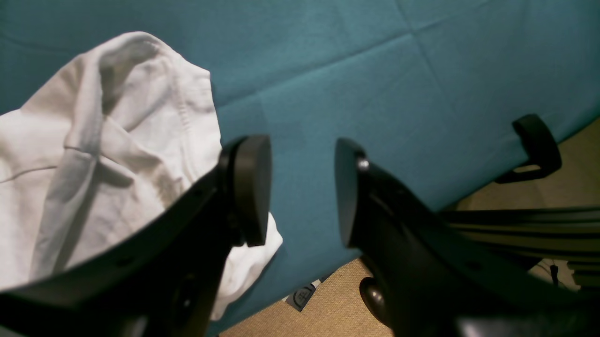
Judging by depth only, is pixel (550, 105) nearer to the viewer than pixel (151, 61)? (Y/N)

N.

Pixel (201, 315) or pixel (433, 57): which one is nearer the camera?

pixel (201, 315)

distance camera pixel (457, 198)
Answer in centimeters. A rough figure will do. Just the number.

24

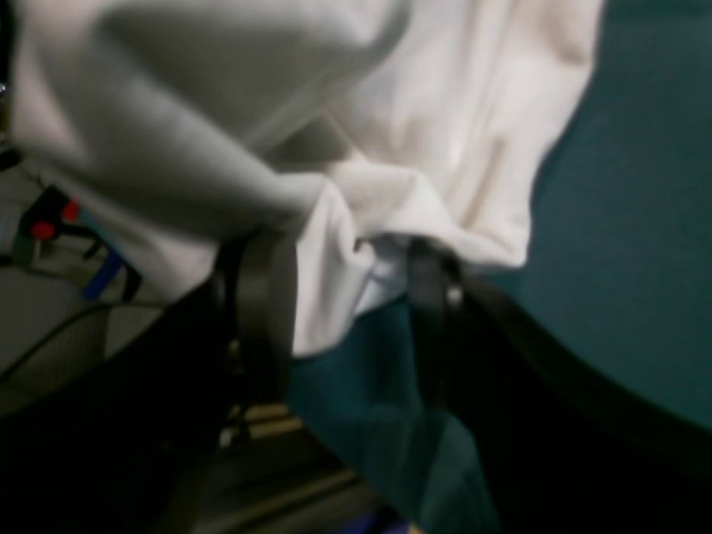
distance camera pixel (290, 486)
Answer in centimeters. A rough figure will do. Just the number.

26

